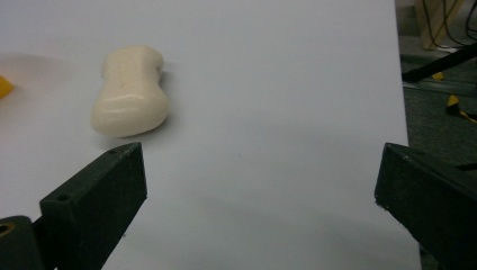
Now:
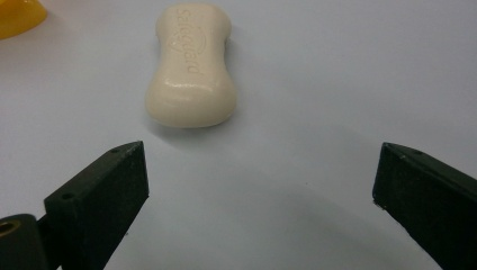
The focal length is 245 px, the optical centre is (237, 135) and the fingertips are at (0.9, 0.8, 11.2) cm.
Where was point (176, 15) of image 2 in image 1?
[113, 56]
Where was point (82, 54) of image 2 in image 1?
[43, 107]
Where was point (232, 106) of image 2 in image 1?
[164, 110]
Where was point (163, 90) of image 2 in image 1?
[103, 105]
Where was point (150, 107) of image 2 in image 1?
[94, 122]
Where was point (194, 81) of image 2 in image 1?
[127, 93]
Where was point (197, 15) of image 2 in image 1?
[130, 52]
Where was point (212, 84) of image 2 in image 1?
[142, 93]
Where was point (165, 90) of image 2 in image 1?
[105, 105]
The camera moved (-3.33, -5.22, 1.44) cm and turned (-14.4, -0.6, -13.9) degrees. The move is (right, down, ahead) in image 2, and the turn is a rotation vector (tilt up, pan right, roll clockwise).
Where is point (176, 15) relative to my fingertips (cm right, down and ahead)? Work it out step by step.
Match in image 1: (113, 56)
Lens distortion: small
With the camera's turn undone = (113, 56) rotated by (14.4, 0.6, 13.9) degrees = (133, -51)
Parallax in y = -51 - 15 = -66 px
Pixels from centre = -51 - 135 = -186 px
Depth = (focal length · move down - pixels from centre · move ahead) / parallax = (245 · (-5.22) - (-186) · 1.44) / (-66) = (-1278.9 - (-267.84)) / (-66) = -1011.06 / (-66) = 15.3 cm
Right of the camera = (x - centre x) · depth / focal length = (176 - 237) · 15.3 / 245 = -3.8 cm
Down from the camera = (y - centre y) · depth / focal length = (15 - 135) · 15.3 / 245 = -7.5 cm
From the fingertips = (right, down, depth) - fingertips = (-3.8, -7.5, 15.3) - (0.9, 0.8, 11.2) = (-4.7, -8.3, 4.1) cm
Between the fingers? no
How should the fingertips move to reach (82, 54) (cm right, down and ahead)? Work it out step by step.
Match in image 1: (43, 107)
Lens distortion: small
With the camera's turn undone = (43, 107) rotated by (14.4, 0.6, 13.9) degrees = (51, -9)
Parallax in y = -9 - 54 = -63 px
Pixels from centre = -9 - 135 = -144 px
Depth = (focal length · move down - pixels from centre · move ahead) / parallax = (245 · (-5.22) - (-144) · 1.44) / (-63) = (-1278.9 - (-207.36)) / (-63) = -1071.54 / (-63) = 17.0 cm
Right of the camera ≈ -10.9 cm
Down from the camera ≈ -5.7 cm
From the fingertips = (right, down, depth) - fingertips = (-10.9, -5.7, 17.0) - (0.9, 0.8, 11.2) = (-11.8, -6.5, 5.8) cm
Between the fingers? no
